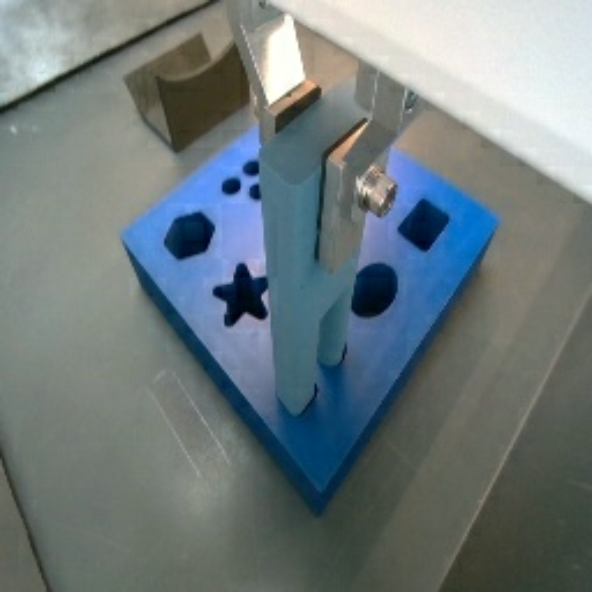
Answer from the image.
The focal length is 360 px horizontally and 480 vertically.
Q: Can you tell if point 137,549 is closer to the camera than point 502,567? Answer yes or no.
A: No
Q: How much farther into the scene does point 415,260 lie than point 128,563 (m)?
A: Taking point 128,563 as the reference, point 415,260 is farther away by 0.045 metres.
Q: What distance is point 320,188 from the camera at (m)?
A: Point 320,188 appears at a camera distance of 0.124 metres.
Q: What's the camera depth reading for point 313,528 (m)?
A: Measured from the camera, point 313,528 is 0.247 metres away.
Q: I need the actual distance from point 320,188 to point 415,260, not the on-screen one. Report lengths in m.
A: Between point 320,188 and point 415,260, the distance is 0.186 metres.
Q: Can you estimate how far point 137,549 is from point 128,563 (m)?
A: The real-world distance between point 128,563 and point 137,549 is approximately 0.008 metres.
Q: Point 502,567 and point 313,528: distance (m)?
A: Going straight from point 502,567 to point 313,528 covers 0.113 metres.
